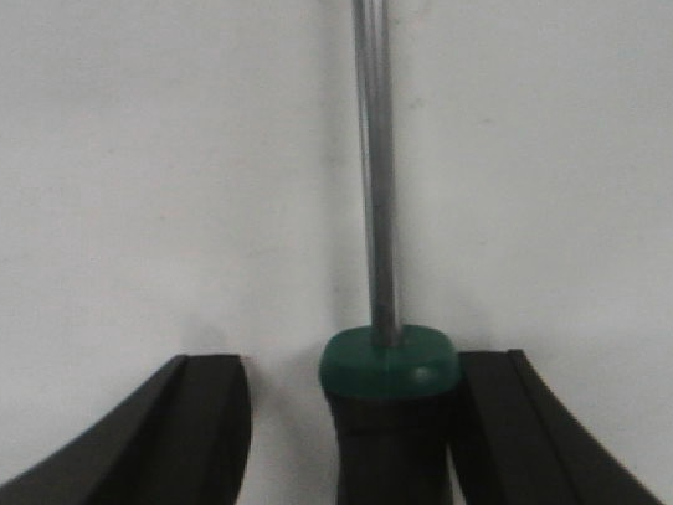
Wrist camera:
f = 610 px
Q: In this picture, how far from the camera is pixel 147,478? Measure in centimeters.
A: Roughly 8.4 centimeters.
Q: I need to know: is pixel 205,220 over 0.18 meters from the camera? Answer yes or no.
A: No.
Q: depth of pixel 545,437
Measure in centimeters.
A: Roughly 8.8 centimeters.
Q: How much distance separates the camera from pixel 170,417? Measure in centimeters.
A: Roughly 9.6 centimeters.
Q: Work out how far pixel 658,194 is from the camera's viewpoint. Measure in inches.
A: Roughly 4.7 inches.
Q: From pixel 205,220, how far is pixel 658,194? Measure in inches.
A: Roughly 3.5 inches.
